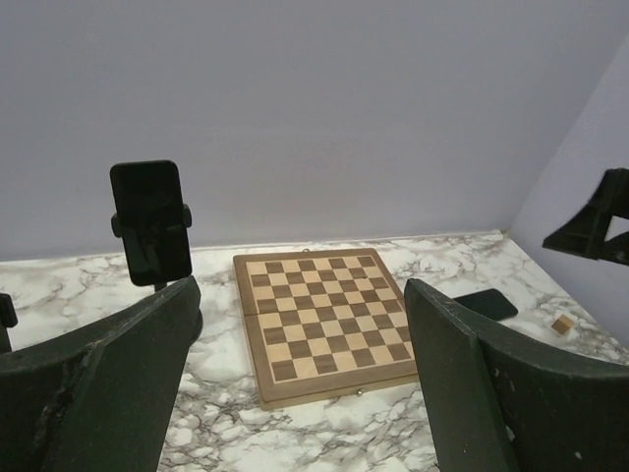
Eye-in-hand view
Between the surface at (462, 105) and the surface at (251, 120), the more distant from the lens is the surface at (462, 105).
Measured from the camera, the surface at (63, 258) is 65 cm away.
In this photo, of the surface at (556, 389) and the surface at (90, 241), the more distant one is the surface at (90, 241).
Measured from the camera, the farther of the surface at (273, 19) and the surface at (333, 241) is the surface at (333, 241).
